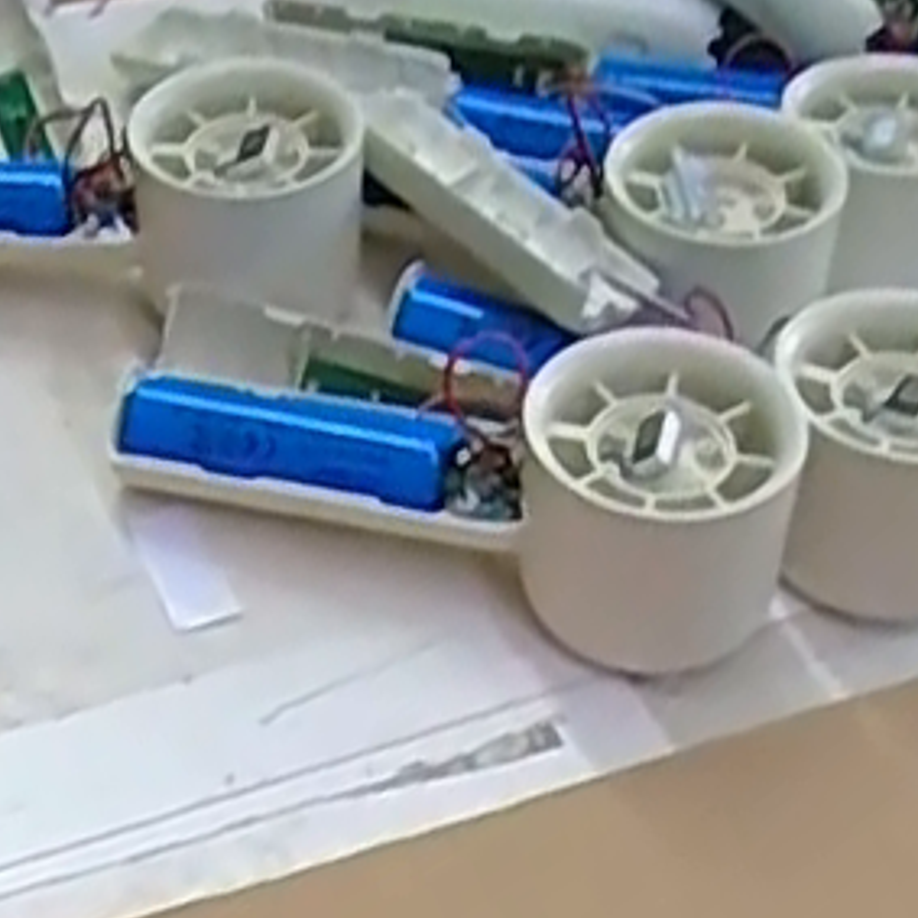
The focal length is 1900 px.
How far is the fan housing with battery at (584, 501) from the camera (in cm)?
42.4
